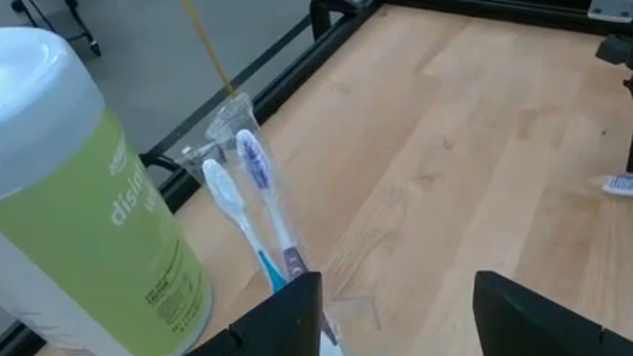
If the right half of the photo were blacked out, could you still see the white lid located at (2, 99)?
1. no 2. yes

2

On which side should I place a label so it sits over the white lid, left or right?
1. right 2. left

2

